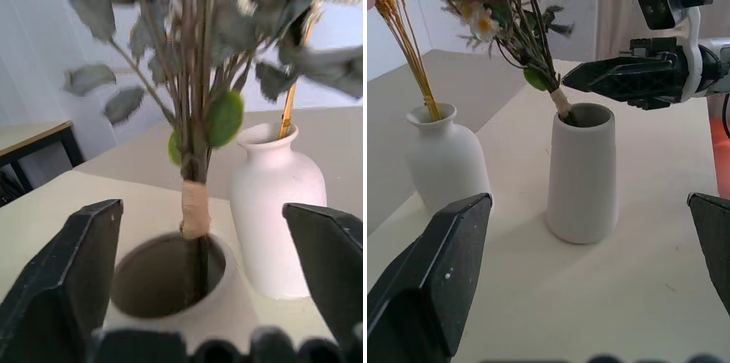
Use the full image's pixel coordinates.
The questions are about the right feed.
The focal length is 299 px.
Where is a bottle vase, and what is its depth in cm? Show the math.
Position in the image: (446, 163)
Opposite edges: (408, 165), (479, 142)
Size in pixels = sqrt((479 - 408)^2 + (165 - 142)^2) = 75 px
Physical size ≈ 7.3 cm
Depth = focal length * physical size / size in pixels = 299 * 7.3 / 75 = 29.1 cm
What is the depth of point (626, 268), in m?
0.301
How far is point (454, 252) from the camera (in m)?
0.069
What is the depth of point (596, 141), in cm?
25.5
